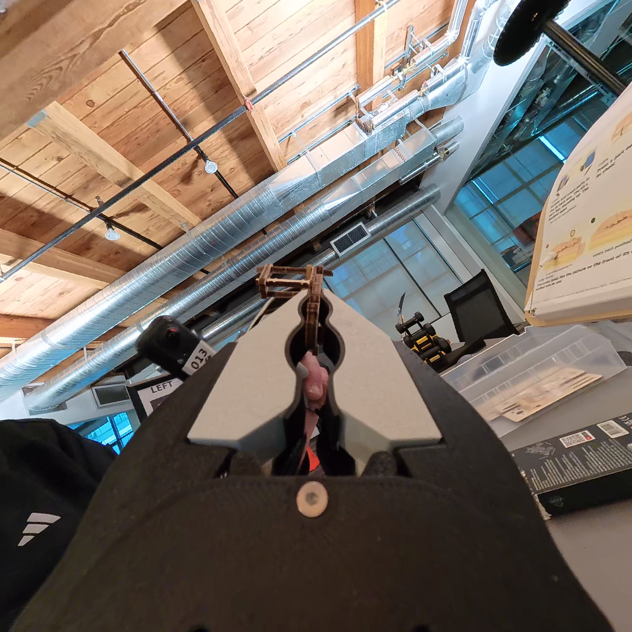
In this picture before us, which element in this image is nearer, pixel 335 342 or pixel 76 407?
pixel 335 342

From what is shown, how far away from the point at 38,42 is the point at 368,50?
245.8 centimetres

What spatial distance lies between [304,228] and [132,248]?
7.162 ft

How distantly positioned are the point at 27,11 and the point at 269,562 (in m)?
2.248

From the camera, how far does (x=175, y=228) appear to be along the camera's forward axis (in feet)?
11.045

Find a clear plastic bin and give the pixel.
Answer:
[533,369]

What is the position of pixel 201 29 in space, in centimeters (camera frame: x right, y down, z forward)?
(-81.6, -204.6, 189.1)

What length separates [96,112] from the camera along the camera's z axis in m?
1.992

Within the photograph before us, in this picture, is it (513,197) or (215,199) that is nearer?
(215,199)

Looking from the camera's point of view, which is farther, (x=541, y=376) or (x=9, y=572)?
(x=541, y=376)

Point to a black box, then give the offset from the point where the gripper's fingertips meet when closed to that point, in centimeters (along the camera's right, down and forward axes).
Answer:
(581, 468), offset (28.3, 17.8, 13.0)

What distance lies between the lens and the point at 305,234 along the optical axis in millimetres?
3667

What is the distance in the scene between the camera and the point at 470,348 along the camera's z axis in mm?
1200

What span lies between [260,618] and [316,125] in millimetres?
3833

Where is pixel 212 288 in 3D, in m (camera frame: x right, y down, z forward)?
(-1.464, -0.383, 3.739)

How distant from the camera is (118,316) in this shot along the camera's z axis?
328.3cm

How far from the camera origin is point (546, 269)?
0.389 metres

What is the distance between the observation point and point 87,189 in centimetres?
243.2

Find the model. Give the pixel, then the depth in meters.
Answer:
[294,282], 0.165 meters

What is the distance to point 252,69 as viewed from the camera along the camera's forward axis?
2.288 metres
